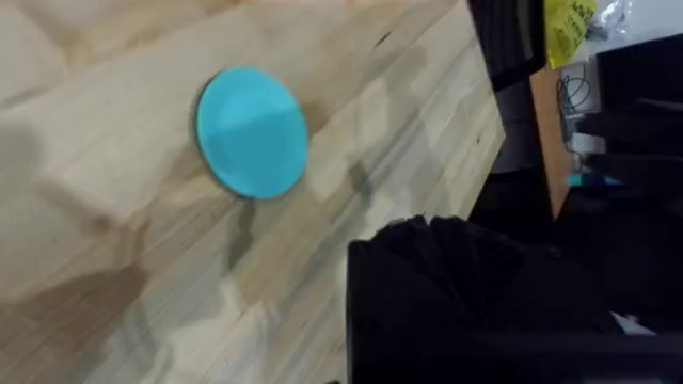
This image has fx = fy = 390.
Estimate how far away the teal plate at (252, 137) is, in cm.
33.8
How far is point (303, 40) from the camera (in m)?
0.399
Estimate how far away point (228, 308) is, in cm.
31.2
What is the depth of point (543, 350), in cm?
10.2
